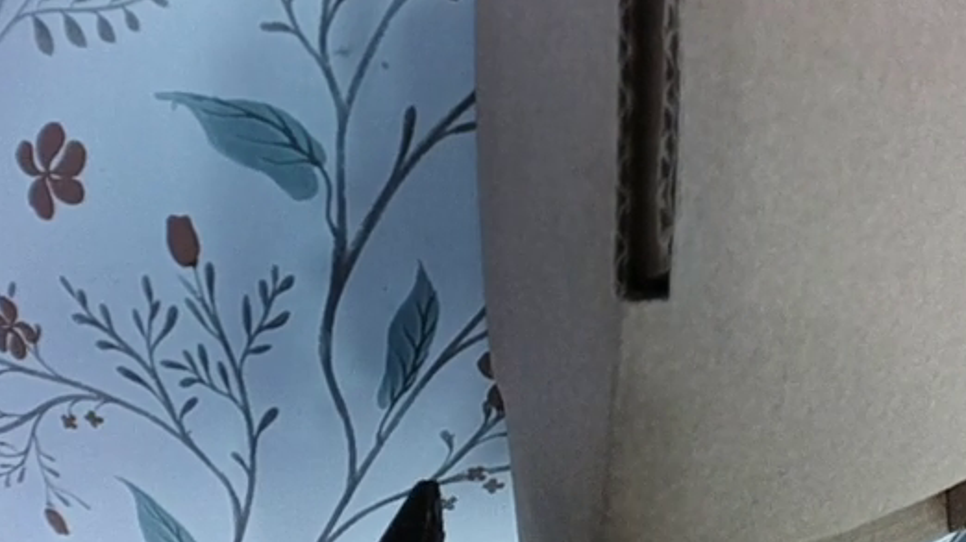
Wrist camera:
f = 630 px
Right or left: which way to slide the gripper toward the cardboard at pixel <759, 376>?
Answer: right
